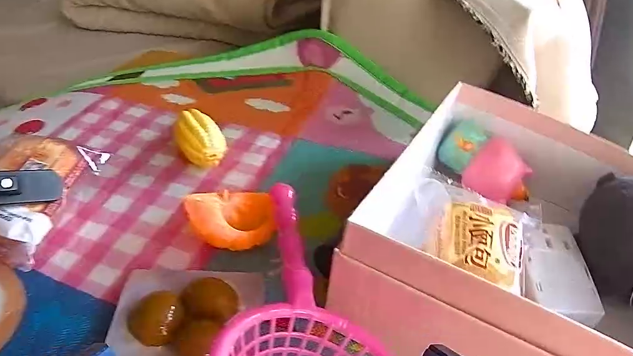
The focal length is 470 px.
If the true camera distance of the snack packet near (477, 242) were mistakenly recorded as the distance of the yellow toy corn, would the recorded value for the yellow toy corn be too high or too low?

Too low

If the gripper were lined up over the yellow toy corn but meant to reach the snack packet near (477, 242), which way should it shift in the image, left or right?

Right

After img = np.fliplr(img), which side of the yellow toy corn is the snack packet near (477, 242) on, right or left?

Left

Say the pink box near (477, 316) is blown rightward. Does it drift toward the edge or the middle of the image?

The edge

